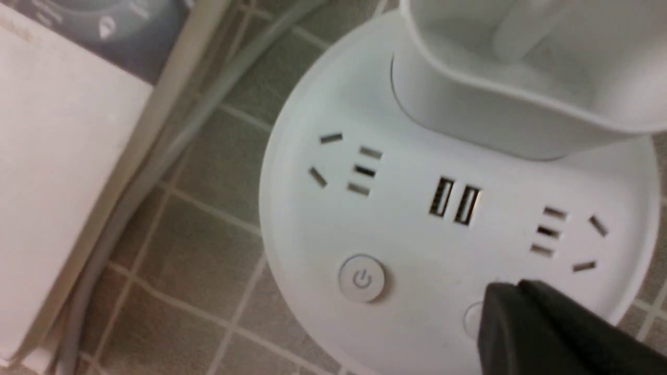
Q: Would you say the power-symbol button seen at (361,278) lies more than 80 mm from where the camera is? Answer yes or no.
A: Yes.
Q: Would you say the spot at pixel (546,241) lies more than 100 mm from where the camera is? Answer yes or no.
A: Yes.
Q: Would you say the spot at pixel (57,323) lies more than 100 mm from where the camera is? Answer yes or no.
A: Yes.
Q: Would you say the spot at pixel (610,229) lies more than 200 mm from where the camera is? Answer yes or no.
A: No.
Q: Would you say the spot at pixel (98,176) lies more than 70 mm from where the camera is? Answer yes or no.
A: Yes.
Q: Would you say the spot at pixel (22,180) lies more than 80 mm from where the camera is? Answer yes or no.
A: Yes.
